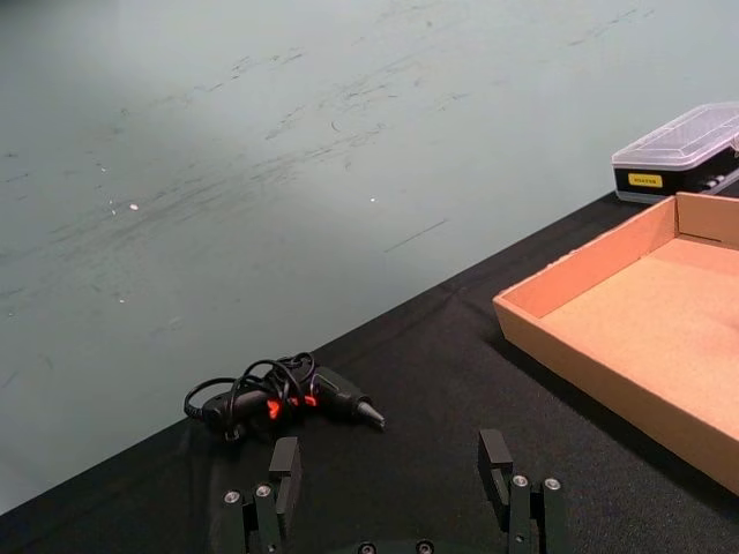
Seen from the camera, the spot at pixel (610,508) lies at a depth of 224 millimeters.
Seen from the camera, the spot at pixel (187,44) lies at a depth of 586 millimeters.
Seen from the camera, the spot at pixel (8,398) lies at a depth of 651 millimeters.
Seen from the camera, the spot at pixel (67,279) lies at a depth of 627 millimeters.
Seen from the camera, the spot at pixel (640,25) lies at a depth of 771 millimeters.
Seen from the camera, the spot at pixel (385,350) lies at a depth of 417 millimeters.
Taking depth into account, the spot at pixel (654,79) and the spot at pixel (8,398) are 1173 millimeters apart.
